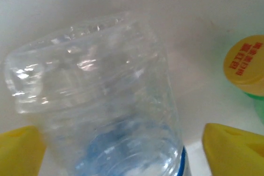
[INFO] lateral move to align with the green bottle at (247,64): right: 6.2 cm
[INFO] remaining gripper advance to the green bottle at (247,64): 1.5 cm
